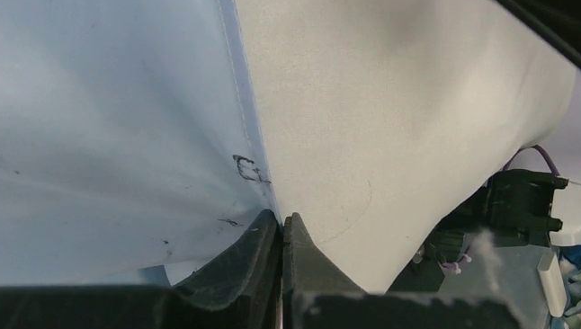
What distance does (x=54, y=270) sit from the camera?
17.1 centimetres

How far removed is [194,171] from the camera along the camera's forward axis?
0.165m

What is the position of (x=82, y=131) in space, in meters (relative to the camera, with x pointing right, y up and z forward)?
(-0.086, 0.013, 0.161)

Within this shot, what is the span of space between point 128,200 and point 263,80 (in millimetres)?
82

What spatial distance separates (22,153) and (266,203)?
10.1 centimetres

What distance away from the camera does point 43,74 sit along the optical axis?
15.3 cm

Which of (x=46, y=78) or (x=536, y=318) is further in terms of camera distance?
(x=536, y=318)

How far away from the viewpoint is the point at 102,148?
164 mm

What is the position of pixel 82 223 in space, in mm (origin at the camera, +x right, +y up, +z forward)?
(-94, -27, 175)

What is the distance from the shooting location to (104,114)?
161 mm

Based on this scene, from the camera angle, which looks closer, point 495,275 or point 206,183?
point 206,183

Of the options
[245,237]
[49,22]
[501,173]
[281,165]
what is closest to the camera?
[245,237]

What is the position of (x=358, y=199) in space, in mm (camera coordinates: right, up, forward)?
(39, -20, 224)

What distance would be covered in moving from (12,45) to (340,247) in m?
0.178

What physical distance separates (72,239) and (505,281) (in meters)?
0.719

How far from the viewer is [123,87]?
159mm

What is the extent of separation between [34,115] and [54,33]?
33 mm

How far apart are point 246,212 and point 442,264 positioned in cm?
45.8

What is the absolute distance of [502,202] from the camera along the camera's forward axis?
1.408 ft

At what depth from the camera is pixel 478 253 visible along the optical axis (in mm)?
593

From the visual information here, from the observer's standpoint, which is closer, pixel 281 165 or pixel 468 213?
pixel 281 165

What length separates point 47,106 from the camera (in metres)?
0.156

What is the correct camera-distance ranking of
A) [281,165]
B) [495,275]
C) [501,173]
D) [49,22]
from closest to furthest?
[49,22], [281,165], [501,173], [495,275]
